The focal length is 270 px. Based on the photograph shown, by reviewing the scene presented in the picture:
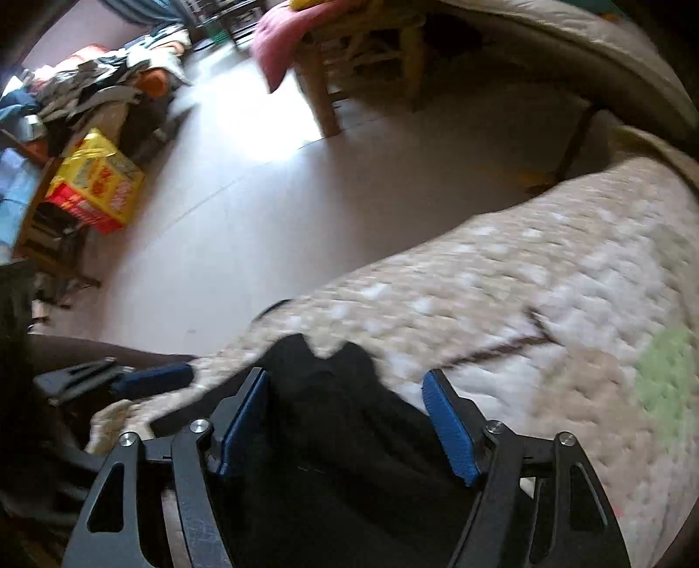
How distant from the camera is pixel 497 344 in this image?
10.9 centimetres

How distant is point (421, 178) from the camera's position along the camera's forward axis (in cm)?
51.3

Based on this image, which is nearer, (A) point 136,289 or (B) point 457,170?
(B) point 457,170

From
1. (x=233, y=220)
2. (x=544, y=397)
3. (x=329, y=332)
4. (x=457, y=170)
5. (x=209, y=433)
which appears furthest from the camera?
(x=233, y=220)

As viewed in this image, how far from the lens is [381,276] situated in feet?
0.57

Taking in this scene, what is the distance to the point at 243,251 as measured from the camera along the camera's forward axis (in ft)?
1.82

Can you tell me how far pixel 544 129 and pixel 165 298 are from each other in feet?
3.74

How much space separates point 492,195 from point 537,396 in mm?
514

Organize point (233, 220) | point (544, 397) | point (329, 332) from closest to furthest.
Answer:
point (544, 397) → point (329, 332) → point (233, 220)

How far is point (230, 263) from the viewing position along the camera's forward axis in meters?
0.55

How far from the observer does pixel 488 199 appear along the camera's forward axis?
47.2 centimetres

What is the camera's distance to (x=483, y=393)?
103mm

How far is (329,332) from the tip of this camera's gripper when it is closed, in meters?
0.03

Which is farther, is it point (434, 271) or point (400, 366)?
point (434, 271)

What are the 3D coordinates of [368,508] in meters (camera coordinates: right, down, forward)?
(0.008, 0.074, 0.075)

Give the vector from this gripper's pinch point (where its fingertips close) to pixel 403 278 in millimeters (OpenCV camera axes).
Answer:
(35, -51, 32)

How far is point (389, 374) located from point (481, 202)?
1.628ft

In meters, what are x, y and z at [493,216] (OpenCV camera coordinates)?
(0.112, -0.064, 0.174)

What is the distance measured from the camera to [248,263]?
0.54m

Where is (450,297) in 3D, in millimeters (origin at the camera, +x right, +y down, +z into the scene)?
(55, -2, 134)

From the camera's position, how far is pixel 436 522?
0.07 m

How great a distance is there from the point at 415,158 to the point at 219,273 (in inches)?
20.06

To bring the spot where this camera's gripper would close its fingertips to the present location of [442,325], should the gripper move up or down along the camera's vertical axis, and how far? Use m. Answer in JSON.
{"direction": "up", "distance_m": 0.025}

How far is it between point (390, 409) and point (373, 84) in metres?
0.90

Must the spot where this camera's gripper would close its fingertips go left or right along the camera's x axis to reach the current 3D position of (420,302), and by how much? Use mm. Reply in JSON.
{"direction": "right", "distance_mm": 40}

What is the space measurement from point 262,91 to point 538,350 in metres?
1.10

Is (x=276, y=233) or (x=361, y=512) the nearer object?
(x=361, y=512)
